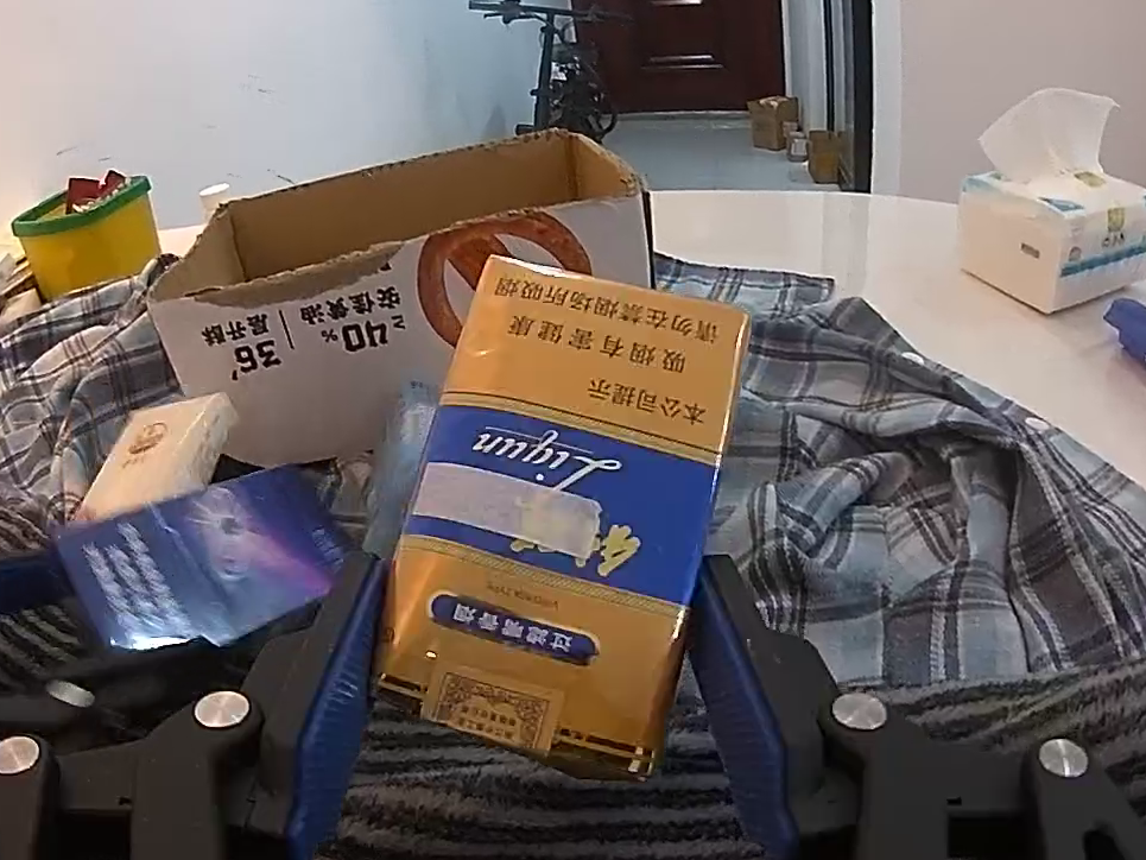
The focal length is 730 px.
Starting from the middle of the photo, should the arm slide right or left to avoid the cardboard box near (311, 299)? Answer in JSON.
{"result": "right"}
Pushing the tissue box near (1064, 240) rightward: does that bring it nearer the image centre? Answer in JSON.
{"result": "no"}
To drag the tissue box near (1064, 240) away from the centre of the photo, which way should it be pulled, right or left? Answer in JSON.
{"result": "right"}
